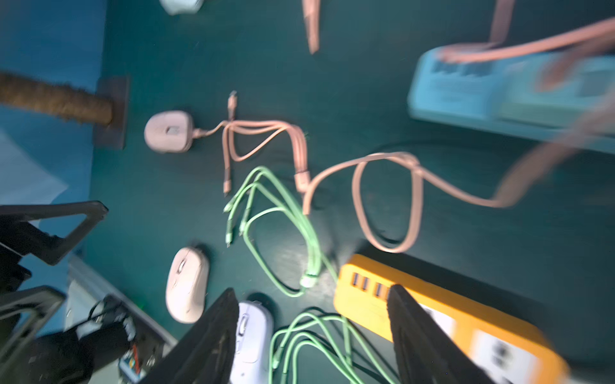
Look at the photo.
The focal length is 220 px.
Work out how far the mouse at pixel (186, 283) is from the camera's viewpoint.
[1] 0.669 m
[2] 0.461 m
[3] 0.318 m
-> 3
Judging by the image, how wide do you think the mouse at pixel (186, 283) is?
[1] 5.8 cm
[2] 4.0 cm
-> 1
